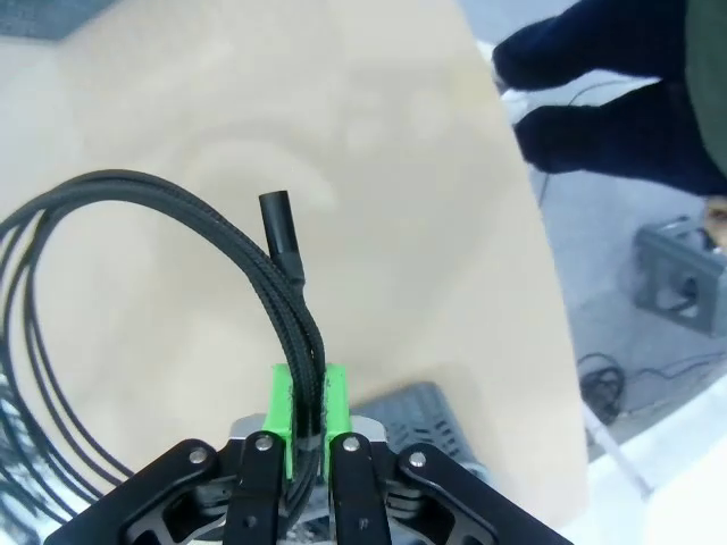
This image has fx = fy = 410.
Operator: what depth is the spot at pixel <628, 217> at
[mm] Tell me briefly.
Robot: The depth is 1215 mm.
Operator: what depth is the spot at pixel <552, 150> at
[mm] Tell me briefly.
Robot: Roughly 871 mm from the viewpoint.
Operator: dist the spot at pixel <677, 513> to the spot at pixel <552, 150> (mm)? Tell me briefly.
Robot: Just about 838 mm.
